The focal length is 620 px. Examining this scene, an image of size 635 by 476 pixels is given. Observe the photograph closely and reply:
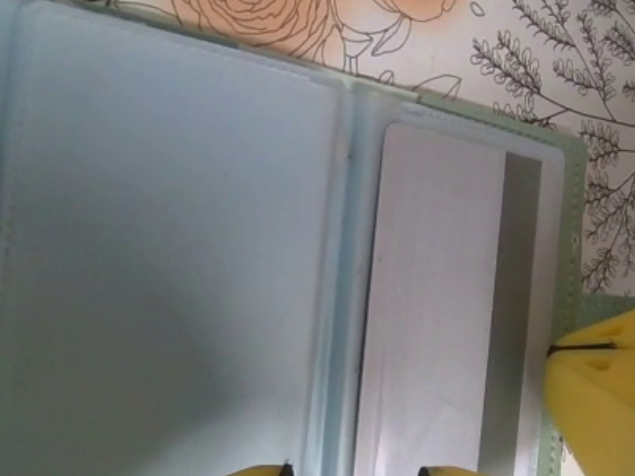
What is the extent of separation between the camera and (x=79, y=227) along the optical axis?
0.10m

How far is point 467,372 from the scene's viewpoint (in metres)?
0.14

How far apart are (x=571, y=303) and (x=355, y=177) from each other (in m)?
0.08

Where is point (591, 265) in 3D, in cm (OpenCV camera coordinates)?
(8.0, 0.8, 17.4)

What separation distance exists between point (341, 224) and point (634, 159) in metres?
0.11

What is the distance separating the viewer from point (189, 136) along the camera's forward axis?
4.20 inches

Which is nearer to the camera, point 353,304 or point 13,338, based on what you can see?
point 13,338

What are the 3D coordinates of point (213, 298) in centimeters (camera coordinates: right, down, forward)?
(-1.8, 1.1, 10.9)

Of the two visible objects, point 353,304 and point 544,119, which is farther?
point 544,119

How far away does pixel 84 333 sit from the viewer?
0.328 feet

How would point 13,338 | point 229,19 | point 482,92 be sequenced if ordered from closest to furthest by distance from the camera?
1. point 13,338
2. point 229,19
3. point 482,92

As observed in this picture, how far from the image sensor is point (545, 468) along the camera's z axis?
0.16 meters

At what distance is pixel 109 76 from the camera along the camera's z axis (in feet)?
0.33

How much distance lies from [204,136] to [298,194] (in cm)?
2.1

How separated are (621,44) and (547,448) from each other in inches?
4.69

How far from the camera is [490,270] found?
143mm

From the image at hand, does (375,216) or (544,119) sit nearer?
(375,216)

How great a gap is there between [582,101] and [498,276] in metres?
0.06

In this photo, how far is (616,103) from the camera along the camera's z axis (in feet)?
0.59

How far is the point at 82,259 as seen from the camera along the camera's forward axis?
0.327ft

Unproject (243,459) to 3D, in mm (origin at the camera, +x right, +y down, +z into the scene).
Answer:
(-14, 41, 111)

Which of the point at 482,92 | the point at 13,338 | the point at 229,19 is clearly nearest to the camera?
the point at 13,338

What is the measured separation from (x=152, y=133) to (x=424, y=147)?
2.27 inches
